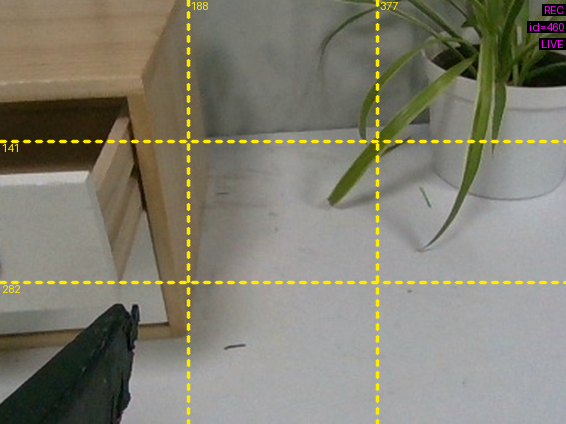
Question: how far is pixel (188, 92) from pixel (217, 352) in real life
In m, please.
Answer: 0.227 metres

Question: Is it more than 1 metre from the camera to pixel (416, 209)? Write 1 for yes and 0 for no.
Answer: 0

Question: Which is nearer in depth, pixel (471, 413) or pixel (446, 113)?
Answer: pixel (471, 413)

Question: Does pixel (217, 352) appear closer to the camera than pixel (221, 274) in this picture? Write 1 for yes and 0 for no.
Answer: 1

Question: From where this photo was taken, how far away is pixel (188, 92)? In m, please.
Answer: 0.525 metres

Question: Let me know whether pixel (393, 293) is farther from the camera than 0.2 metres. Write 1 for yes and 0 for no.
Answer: 1

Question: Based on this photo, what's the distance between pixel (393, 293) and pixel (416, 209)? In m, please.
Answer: 0.129 metres

